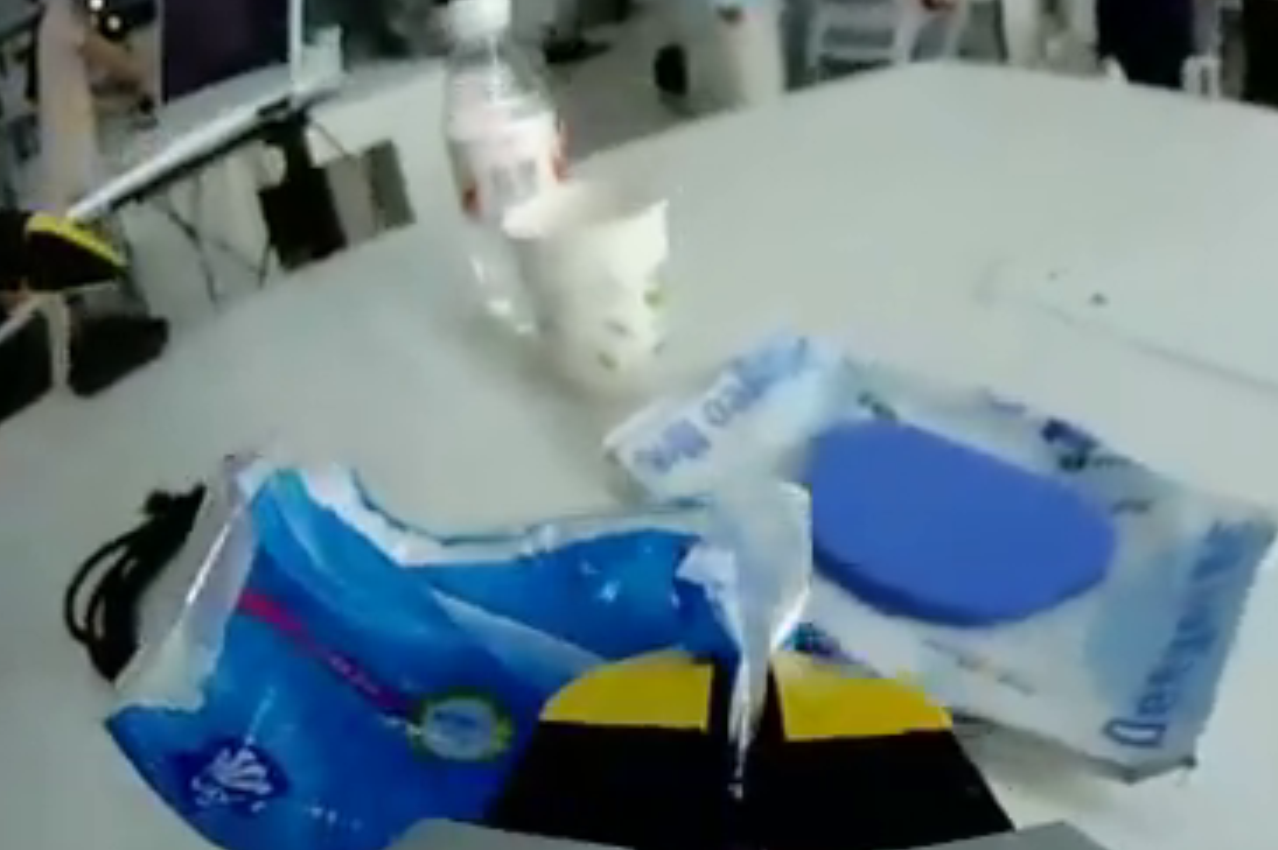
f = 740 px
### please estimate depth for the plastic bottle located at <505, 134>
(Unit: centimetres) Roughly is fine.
The camera is separated from the plastic bottle located at <505, 134> by 33 cm.

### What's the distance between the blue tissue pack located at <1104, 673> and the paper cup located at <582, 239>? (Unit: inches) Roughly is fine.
The blue tissue pack located at <1104, 673> and the paper cup located at <582, 239> sit about 9 in from each other.

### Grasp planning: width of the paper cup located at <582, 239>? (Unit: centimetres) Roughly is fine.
To fit around the paper cup located at <582, 239>, the fingers should spread 6 cm.

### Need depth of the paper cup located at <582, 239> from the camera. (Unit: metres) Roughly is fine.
From where the picture was taken, the paper cup located at <582, 239> is about 0.28 m away.

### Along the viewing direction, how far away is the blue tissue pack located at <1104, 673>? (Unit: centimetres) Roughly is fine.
The blue tissue pack located at <1104, 673> has a depth from the camera of 16 cm.

